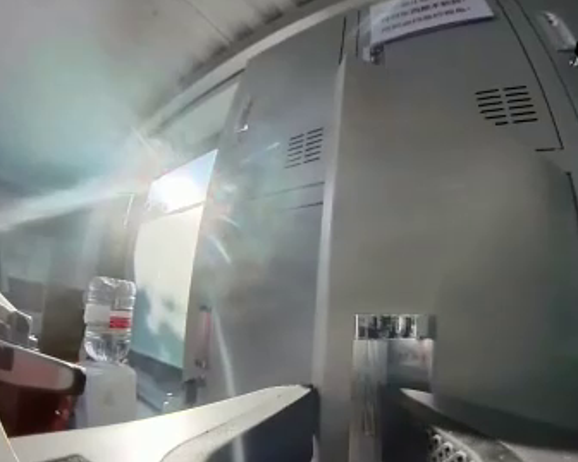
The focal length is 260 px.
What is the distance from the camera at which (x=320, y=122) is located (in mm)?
408

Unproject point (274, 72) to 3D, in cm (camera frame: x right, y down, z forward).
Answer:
(-4.5, -35.2, 55.4)

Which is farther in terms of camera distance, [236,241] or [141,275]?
[141,275]

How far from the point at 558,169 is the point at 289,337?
373 mm

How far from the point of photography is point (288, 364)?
31.4 centimetres

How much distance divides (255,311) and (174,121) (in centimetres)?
217.4

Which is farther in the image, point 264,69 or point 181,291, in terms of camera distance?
point 181,291

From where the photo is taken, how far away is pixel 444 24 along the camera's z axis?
322 millimetres

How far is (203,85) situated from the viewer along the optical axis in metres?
1.789

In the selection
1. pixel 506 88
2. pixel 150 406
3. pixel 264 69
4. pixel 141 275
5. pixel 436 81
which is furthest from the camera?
pixel 141 275

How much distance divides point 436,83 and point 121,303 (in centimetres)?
158.5

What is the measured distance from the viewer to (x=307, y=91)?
458 mm

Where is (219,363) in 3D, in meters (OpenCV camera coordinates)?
(-0.119, 0.206, 0.393)

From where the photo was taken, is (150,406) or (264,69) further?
(150,406)

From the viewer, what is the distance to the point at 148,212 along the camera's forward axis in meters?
2.679

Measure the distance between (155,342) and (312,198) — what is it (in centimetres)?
220.0

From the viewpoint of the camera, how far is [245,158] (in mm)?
501

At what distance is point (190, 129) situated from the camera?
7.026 ft

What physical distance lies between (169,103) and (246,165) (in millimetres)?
1950

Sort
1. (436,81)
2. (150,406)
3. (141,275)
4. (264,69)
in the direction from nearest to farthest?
(436,81) < (264,69) < (150,406) < (141,275)

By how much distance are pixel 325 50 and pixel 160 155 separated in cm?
247.8

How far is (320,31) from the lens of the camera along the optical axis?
515 millimetres

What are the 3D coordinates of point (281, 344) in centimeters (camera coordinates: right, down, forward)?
(-1.5, 14.9, 33.0)
